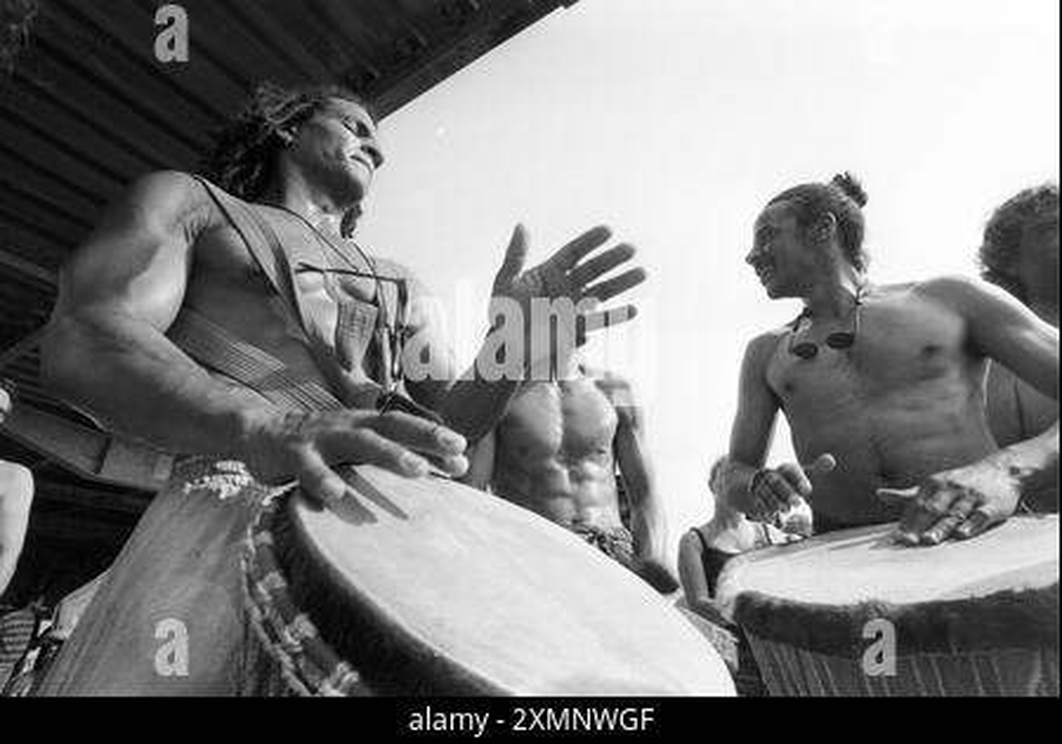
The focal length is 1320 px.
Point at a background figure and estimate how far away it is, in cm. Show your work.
Location: (581, 466)
Edge pixels: (518, 393), (676, 586)
Size in pixels = √((676 - 518)² + (586 - 393)²) = 249 px
Real size ≈ 69.9 cm
Distance = focal length × real size / size in pixels = 1320 × 69.9 / 249 = 370.6 cm
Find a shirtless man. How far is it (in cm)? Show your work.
Location: (260, 367)
Edge pixels: (62, 693), (374, 121)
Size in pixels = √((374 - 62)² + (693 - 121)²) = 652 px
Real size ≈ 90.4 cm
Distance = focal length × real size / size in pixels = 1320 × 90.4 / 652 = 183.0 cm
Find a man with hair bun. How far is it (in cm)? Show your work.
Location: (872, 393)
Edge pixels: (857, 525), (862, 190)
Size in pixels = √((862 - 857)² + (525 - 190)²) = 335 px
Real size ≈ 64.7 cm
Distance = focal length × real size / size in pixels = 1320 × 64.7 / 335 = 254.9 cm
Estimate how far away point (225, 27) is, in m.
2.914
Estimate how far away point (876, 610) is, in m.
1.900
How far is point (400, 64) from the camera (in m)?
2.995
